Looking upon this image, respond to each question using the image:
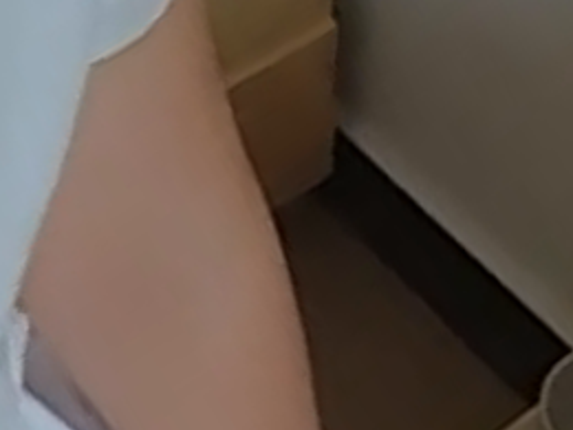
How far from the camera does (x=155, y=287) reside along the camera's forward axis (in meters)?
0.43

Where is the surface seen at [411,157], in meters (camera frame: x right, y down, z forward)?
(0.106, -0.048, 1.415)

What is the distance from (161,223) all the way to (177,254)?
0.01 metres

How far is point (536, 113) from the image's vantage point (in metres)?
1.25

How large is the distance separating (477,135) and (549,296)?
0.14 meters

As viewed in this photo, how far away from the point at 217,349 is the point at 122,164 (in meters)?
0.07

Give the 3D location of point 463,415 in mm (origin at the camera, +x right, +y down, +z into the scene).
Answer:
(165, 187, 1533)

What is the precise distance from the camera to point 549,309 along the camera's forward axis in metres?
1.33

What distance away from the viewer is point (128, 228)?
41.7 cm

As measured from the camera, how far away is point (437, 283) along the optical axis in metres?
1.53

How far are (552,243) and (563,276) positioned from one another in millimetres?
27

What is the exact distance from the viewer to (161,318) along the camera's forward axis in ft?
1.43

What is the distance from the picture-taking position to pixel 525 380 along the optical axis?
1502 mm

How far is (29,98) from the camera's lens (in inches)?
11.90

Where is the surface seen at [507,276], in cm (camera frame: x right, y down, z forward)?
(18.4, 5.1, 137.5)

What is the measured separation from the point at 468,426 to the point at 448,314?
107 mm

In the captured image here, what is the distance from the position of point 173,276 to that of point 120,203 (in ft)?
0.09

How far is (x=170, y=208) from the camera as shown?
0.41m
